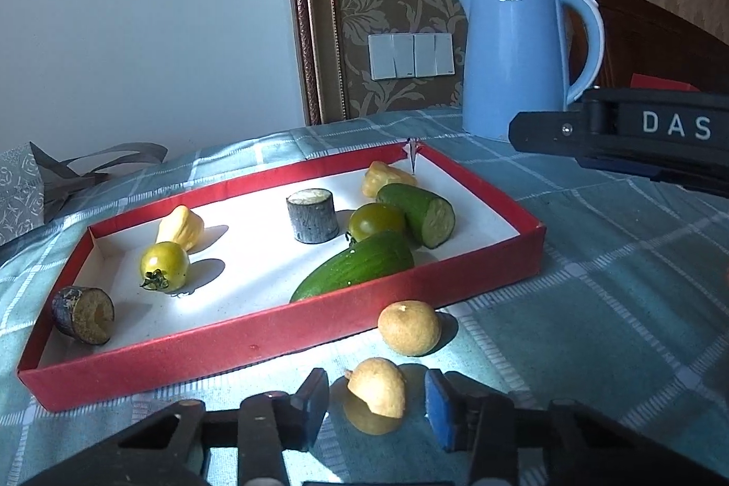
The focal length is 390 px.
[request] If a ripple spread out evenly in all directions from the camera, which object would it pass first, the round tan fruit at x=409, y=326 or the blue kettle at x=516, y=47?
[reply] The round tan fruit.
[request] Which way should the blue kettle at x=516, y=47 be pushed to move it toward the middle of the photo, right or left?
[reply] Left.
[request] Rotating the picture 90 degrees counterclockwise, which would sit farther left, the blue kettle at x=516, y=47 or the round tan fruit at x=409, y=326?
[reply] The blue kettle.
[request] Would the right arm have the shorter reach to the blue kettle at x=516, y=47, if arms stood at the photo's left and right edges?
[reply] Yes.
